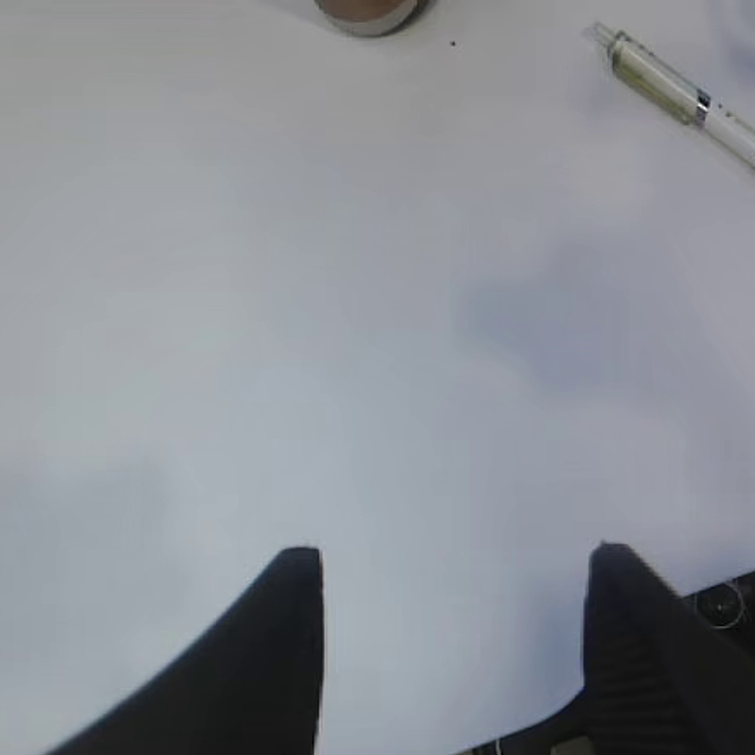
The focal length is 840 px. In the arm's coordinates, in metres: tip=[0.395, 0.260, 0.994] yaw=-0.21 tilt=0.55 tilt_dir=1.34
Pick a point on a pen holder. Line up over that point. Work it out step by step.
Pen holder: at (361, 24)
Spot straight below the gripper: (437, 567)
Error right in the picture: about -0.034 m
Error up in the picture: about 0.226 m
Picture right, in the arm's axes = (cos(yaw), sin(yaw)) = (cos(-0.21), sin(-0.21)) = (0.978, -0.208)
Picture up, in the arm's axes = (-sin(yaw), cos(yaw)) = (0.208, 0.978)
Move = error right * picture right + error up * picture up = -0.034 * (0.978, -0.208) + 0.226 * (0.208, 0.978) = (0.014, 0.228) m
New position = tip + move = (0.395, 0.260) + (0.014, 0.228) = (0.409, 0.488) m
Distance to move = sqrt(0.014^2 + 0.228^2) = 0.228 m
Already lined up (within 0.02 m)? 0.228 >= 0.02, so no
